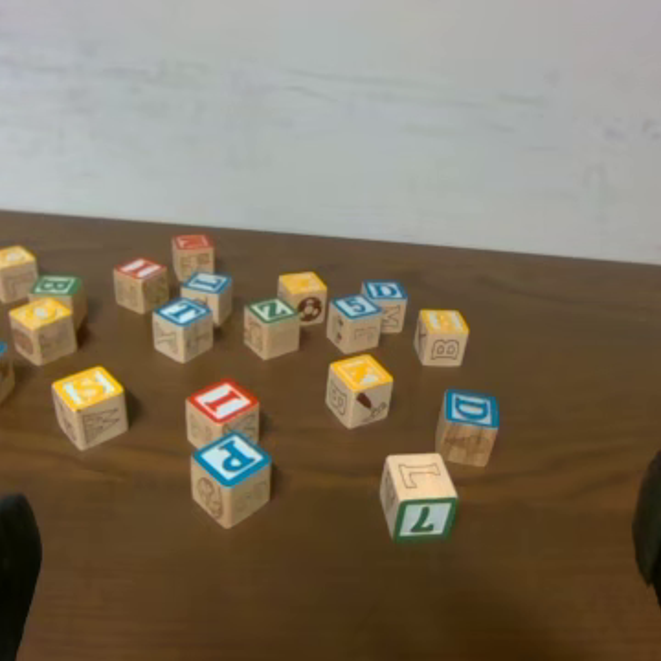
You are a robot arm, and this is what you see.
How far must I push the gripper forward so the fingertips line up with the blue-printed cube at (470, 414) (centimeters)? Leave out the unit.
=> 22.1
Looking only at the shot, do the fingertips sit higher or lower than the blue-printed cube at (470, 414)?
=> Lower
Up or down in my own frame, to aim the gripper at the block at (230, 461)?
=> down
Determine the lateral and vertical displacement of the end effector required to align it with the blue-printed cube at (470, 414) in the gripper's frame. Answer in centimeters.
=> 7.8 right and 11.6 down
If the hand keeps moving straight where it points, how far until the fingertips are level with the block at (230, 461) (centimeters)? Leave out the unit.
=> 16.7
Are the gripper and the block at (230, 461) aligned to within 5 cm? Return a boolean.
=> False
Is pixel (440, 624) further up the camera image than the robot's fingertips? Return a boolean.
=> False
